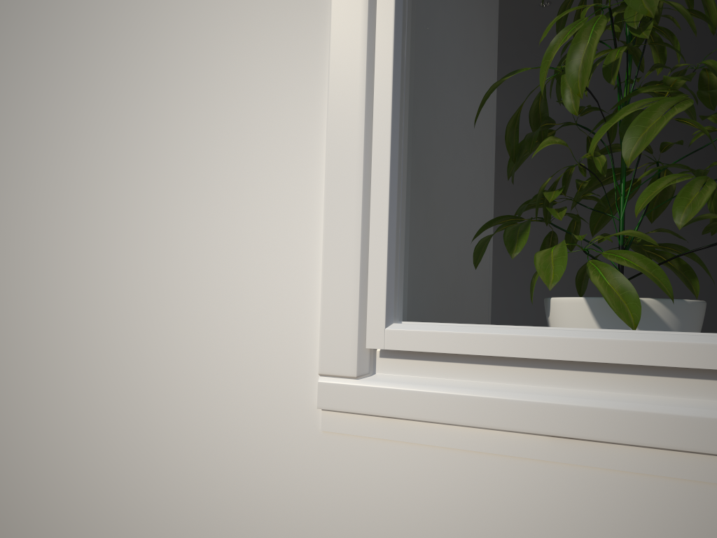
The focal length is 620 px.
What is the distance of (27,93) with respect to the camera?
0.81 m

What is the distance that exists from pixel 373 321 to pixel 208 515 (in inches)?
11.0

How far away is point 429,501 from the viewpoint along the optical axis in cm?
54

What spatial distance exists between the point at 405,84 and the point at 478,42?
2.11ft

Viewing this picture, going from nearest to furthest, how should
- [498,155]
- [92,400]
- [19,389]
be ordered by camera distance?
[92,400] → [19,389] → [498,155]

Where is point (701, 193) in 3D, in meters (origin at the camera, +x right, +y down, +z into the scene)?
(0.28, -0.08, 0.50)

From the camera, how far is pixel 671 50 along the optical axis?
12.3 feet

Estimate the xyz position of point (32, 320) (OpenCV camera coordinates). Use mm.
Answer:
(-412, 34, 784)

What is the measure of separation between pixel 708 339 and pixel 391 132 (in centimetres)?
31

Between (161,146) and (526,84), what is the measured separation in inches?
164

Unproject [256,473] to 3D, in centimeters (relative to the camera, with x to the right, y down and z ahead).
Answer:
(-10, 18, 62)

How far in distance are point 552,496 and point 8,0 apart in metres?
0.90

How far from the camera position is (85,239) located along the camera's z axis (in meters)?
0.75

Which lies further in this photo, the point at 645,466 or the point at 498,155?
the point at 498,155

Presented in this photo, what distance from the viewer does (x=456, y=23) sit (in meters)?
1.02

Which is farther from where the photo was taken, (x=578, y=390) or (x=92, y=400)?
(x=92, y=400)

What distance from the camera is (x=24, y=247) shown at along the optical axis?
2.62ft

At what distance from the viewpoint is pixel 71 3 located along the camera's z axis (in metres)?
0.78

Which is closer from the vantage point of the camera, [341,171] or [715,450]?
[715,450]

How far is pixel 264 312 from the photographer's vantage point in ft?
2.04

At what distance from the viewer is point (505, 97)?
4.66 m

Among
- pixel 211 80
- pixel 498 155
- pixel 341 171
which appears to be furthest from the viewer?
pixel 498 155

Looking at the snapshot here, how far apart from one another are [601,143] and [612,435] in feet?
17.4
